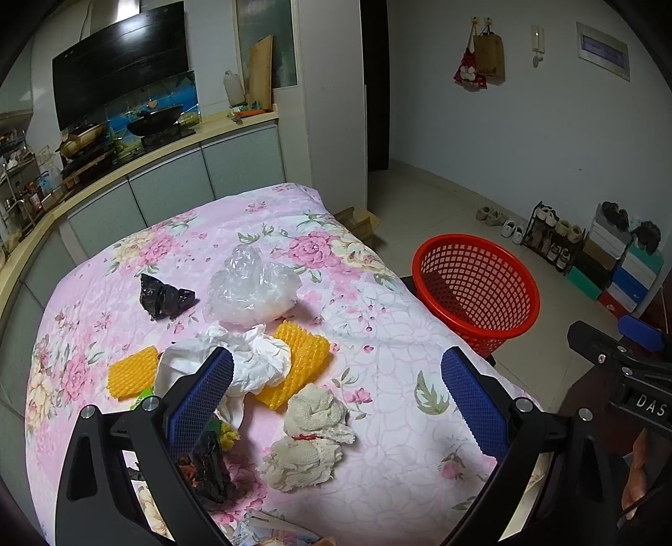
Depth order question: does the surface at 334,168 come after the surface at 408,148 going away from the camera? No
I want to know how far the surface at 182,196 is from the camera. Approx. 39.3 in
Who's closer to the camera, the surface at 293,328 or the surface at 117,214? The surface at 293,328
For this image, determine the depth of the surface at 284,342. Approx. 9.0 in
